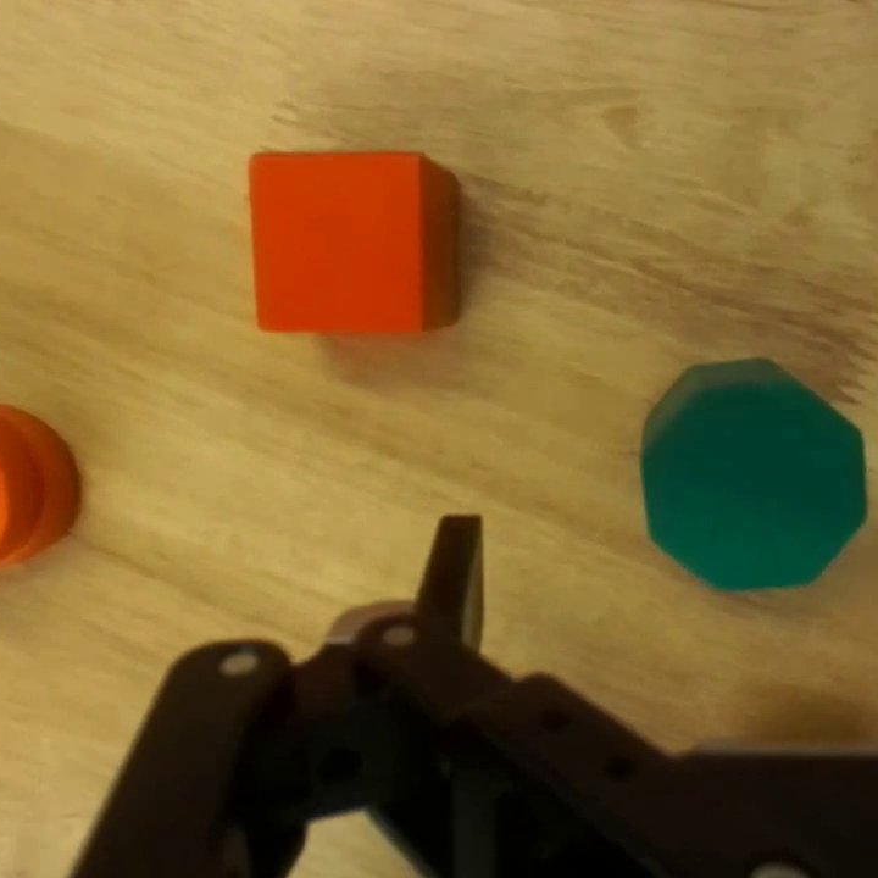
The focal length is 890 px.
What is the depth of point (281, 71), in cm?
18.6
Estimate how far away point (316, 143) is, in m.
0.19
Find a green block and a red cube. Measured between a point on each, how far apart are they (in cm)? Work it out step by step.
Green block: pixel (759, 481), depth ≈ 15.1 cm
Red cube: pixel (338, 244), depth ≈ 16.1 cm
Gap across the image ≈ 8.5 cm
Depth gap = 16.1 - 15.1 = 1.0 cm
Distance = √(gap across the image² + depth gap²) = √(8.5² + 1.0²) = 8.6 cm
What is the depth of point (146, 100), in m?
0.19
